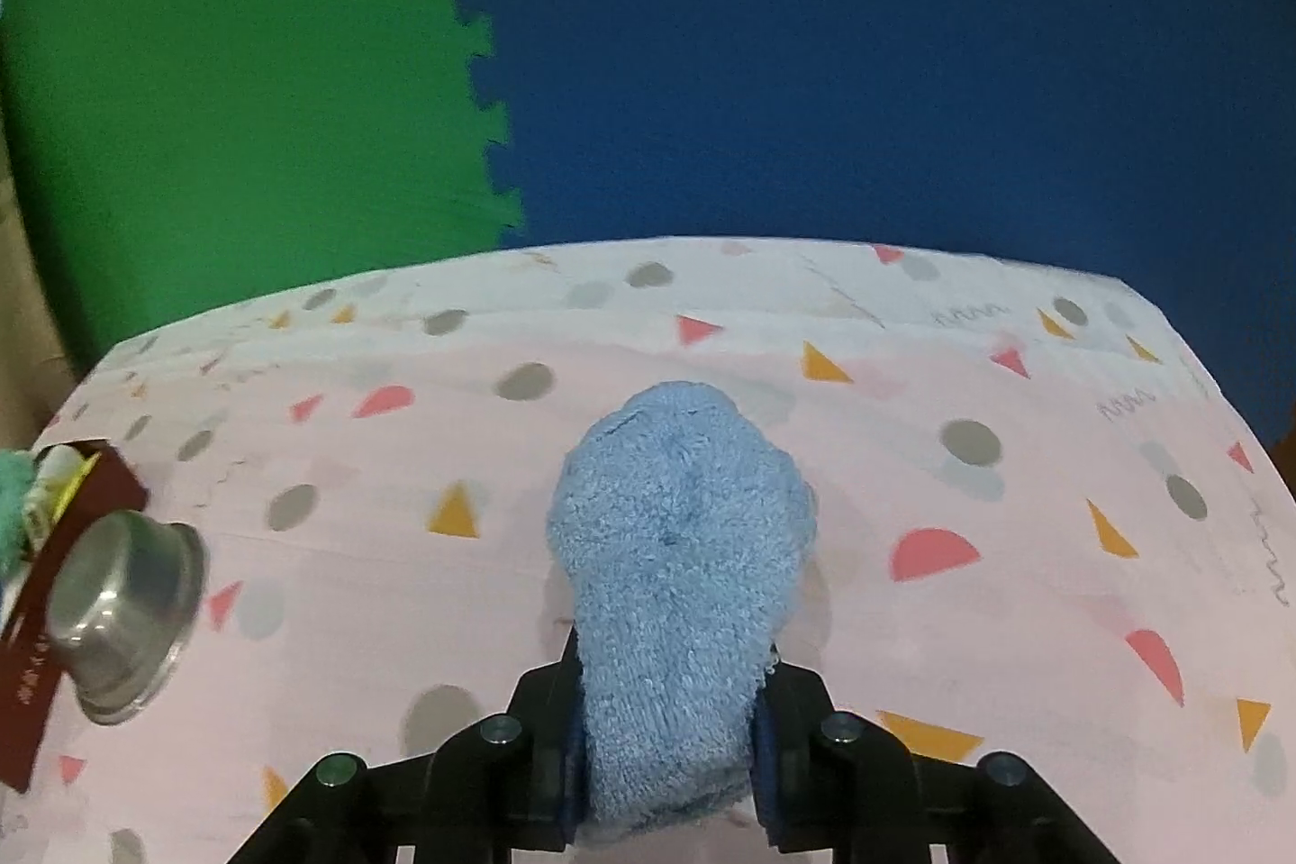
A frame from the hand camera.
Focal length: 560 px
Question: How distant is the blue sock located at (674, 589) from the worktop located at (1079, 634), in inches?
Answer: Approximately 6.8 inches

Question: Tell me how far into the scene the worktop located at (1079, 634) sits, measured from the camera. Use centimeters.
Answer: Approximately 16.2 centimeters

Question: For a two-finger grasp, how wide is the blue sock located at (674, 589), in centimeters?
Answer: Approximately 4.0 centimeters

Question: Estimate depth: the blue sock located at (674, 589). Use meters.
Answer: Approximately 0.095 meters

